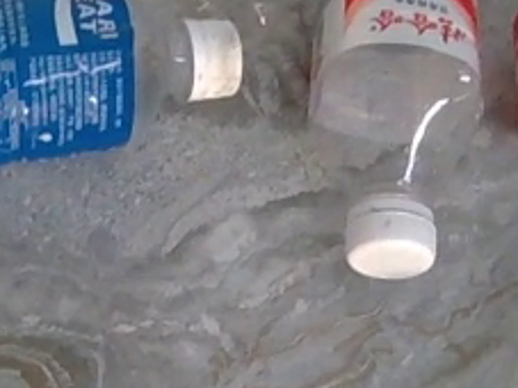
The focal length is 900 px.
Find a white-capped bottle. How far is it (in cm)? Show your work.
Location: (395, 51)
Opposite edges: (318, 29), (477, 38)
Size in the image = sqrt((477 - 318)^2 + (38 - 29)^2) = 159 px
Actual size ≈ 6.0 cm
Distance = focal length * actual size / size in the image = 900 * 6.0 / 159 = 34.0 cm
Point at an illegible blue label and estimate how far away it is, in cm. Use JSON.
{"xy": [30, 53], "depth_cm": 30.1}
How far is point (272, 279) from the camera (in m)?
0.343
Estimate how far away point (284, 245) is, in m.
0.351
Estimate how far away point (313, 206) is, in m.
0.361
